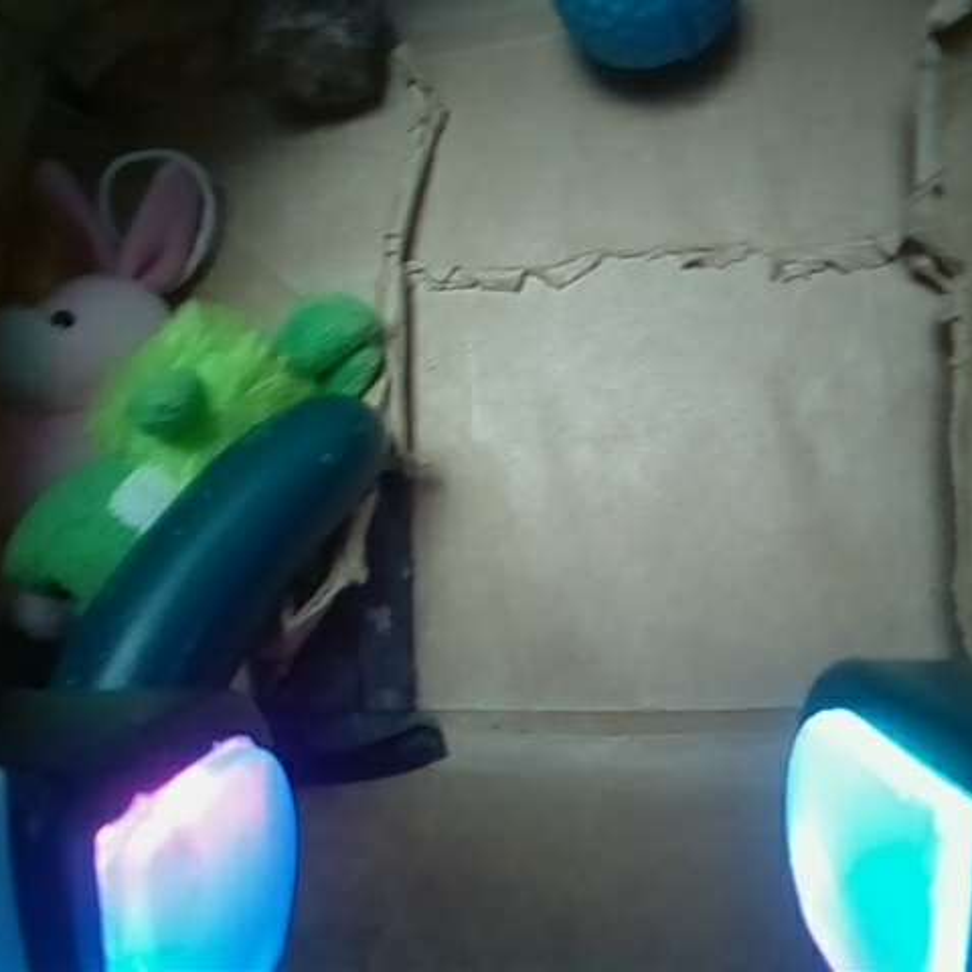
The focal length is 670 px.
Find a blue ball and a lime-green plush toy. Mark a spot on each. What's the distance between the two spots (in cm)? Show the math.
Blue ball: pixel (632, 35), depth ~ 12.5 cm
Lime-green plush toy: pixel (209, 375), depth ~ 11.7 cm
Offset across the image ~ 10.3 cm
Depth offset = 12.5 - 11.7 = 0.8 cm
Total distance = sqrt(offset across the image**2 + depth offset**2) = sqrt(10.3**2 + 0.8**2) = 10.3 cm
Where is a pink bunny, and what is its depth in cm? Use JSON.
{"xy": [53, 353], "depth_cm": 12.9}
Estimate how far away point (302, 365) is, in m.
0.128
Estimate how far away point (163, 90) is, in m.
0.166
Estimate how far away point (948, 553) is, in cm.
12.0
